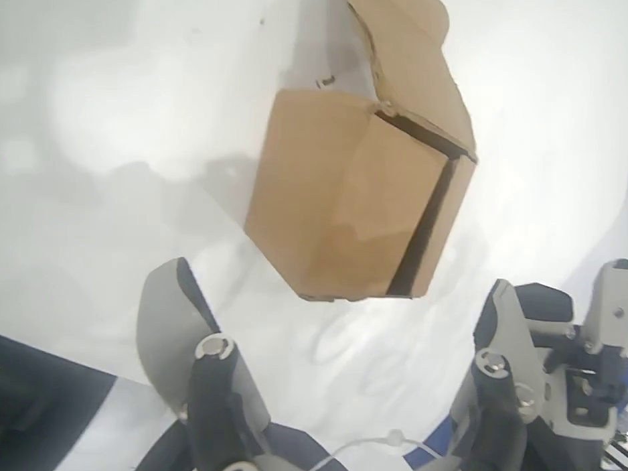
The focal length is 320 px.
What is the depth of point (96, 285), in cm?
16.0
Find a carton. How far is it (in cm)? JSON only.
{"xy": [361, 186], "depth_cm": 12.9}
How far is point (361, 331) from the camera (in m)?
0.304
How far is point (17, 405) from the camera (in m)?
0.479
